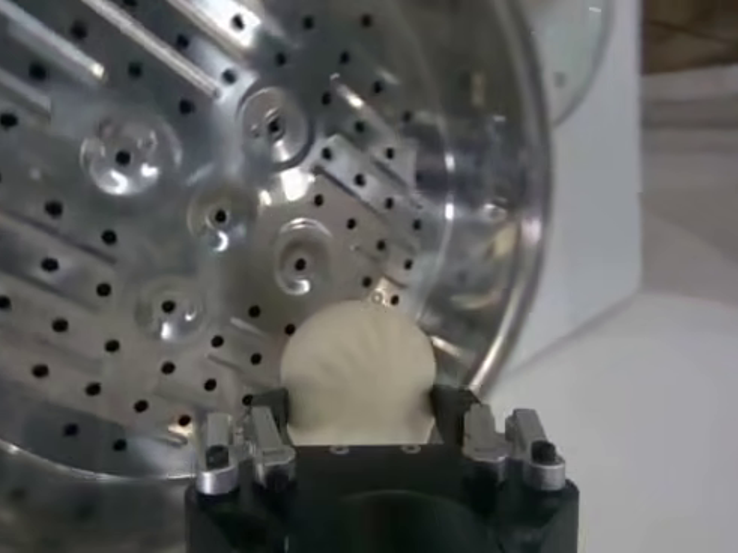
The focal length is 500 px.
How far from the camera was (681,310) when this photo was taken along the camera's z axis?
668 mm

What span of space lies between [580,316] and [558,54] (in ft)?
1.056

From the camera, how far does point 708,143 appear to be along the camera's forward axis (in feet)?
3.711

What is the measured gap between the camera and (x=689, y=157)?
3.780 ft

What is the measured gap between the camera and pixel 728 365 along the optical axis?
56.3 cm

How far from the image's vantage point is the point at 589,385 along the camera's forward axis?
58.0 cm

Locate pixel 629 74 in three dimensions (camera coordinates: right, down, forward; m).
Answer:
(0.313, -0.243, 0.616)

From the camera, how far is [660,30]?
1541mm

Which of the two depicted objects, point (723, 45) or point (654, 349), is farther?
point (723, 45)

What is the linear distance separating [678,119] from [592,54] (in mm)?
761

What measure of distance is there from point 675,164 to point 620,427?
854mm

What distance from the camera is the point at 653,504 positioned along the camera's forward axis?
0.435 meters

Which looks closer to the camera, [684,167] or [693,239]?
[693,239]

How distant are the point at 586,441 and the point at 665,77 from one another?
102.1cm

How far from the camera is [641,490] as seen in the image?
0.448 metres

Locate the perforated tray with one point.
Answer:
(158,226)

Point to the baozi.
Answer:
(356, 371)

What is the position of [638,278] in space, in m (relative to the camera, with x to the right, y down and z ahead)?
(0.378, 0.004, 0.718)

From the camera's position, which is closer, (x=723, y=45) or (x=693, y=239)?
(x=693, y=239)
